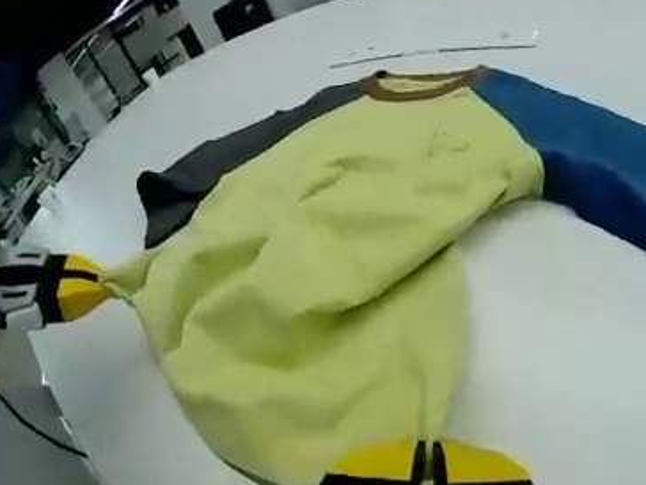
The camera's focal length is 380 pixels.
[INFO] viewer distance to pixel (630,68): 10.0 inches
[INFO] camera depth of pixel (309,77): 21.2 inches
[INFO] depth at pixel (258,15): 92.8 inches
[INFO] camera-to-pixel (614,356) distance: 5.0 inches
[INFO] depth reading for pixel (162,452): 8.5 inches
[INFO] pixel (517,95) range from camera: 11.2 inches
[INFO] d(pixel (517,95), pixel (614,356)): 9.8 inches
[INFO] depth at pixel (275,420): 6.3 inches
